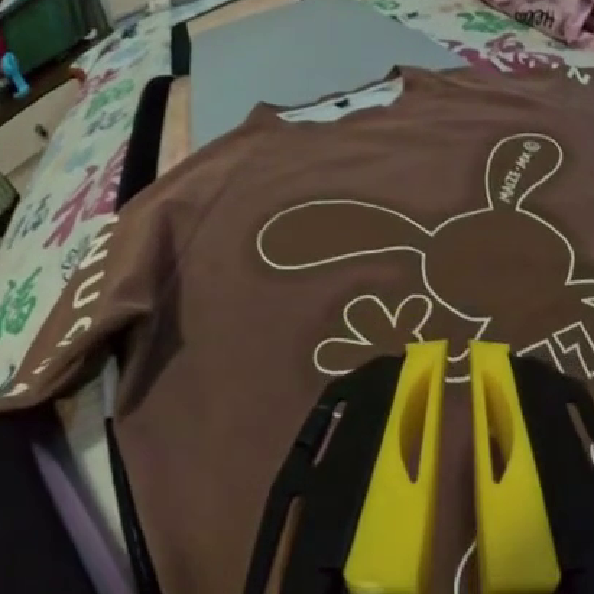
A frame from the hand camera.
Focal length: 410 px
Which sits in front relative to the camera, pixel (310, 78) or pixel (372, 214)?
pixel (372, 214)
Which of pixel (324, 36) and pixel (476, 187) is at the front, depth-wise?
pixel (476, 187)
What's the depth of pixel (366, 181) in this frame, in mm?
566
